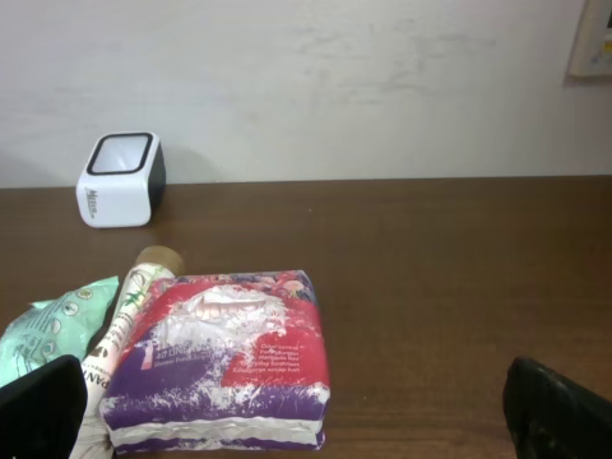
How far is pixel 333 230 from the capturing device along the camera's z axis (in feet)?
1.639

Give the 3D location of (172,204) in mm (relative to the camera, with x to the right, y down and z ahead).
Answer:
(-187, -35, 573)

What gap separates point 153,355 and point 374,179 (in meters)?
0.455

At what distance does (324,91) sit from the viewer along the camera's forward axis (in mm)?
573

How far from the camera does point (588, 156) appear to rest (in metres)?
0.616

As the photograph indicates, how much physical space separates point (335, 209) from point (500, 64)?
29.1 cm

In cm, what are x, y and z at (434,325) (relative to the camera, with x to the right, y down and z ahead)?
(10.8, 8.1, 35.4)

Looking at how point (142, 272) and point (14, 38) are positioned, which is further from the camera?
point (14, 38)

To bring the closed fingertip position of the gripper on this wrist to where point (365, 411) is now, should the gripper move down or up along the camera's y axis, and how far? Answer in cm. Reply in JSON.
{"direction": "down", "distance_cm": 8.9}

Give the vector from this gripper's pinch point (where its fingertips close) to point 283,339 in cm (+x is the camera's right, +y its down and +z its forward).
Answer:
(-1.0, 3.5, 16.4)

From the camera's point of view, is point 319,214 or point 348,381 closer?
point 348,381

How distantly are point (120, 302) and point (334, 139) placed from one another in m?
0.396

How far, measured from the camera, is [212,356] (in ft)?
0.807

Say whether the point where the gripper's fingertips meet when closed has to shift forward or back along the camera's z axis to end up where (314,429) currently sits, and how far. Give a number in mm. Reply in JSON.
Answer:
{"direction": "forward", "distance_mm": 143}

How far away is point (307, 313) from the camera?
28.7cm

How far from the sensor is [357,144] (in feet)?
2.001

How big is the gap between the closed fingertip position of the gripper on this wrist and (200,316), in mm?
192

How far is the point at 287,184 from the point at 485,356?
38.2cm

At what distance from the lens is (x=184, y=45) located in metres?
0.545

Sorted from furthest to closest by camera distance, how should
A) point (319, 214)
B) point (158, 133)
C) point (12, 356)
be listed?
point (158, 133), point (319, 214), point (12, 356)

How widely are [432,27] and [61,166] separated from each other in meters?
0.578

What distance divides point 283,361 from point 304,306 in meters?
0.053

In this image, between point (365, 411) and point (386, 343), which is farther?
point (386, 343)

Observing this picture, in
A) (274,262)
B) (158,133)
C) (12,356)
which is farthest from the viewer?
(158,133)

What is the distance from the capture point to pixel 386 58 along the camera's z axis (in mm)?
551

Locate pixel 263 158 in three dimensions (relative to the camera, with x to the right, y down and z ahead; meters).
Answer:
(-0.065, -0.107, 0.622)

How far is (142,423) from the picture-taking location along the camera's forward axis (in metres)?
0.229
